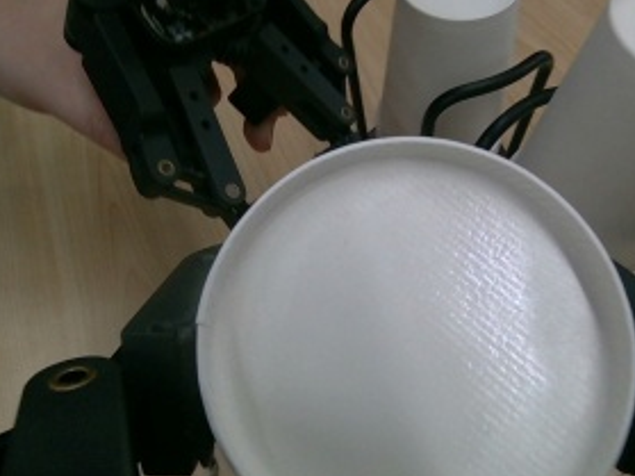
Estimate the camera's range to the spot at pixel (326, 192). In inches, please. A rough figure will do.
3
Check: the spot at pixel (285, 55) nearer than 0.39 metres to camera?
Yes
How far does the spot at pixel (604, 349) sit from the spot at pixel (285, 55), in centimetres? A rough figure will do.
16
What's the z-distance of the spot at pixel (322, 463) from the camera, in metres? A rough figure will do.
0.07
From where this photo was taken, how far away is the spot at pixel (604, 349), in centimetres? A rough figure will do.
7
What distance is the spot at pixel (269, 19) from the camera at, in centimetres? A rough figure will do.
21
